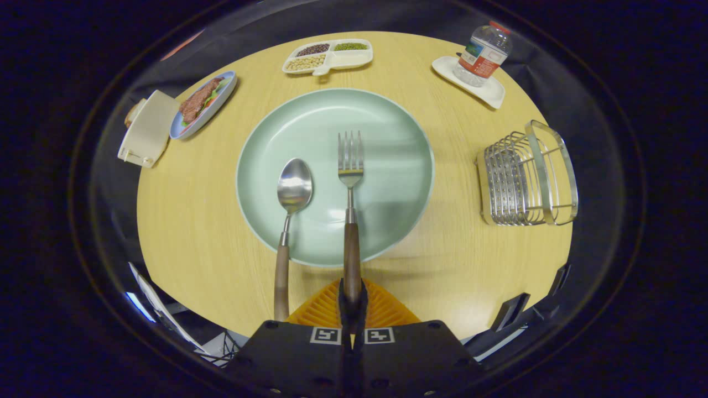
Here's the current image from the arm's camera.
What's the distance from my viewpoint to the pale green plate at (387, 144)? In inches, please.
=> Roughly 7.0 in
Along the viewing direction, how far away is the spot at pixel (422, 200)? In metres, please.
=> Roughly 0.156 m
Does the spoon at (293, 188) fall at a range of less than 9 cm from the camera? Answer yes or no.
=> No
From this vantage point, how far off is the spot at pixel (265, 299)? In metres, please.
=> Roughly 0.167 m
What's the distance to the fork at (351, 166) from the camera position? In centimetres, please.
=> Roughly 17.6 cm
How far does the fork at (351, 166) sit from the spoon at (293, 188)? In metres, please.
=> Roughly 0.063 m
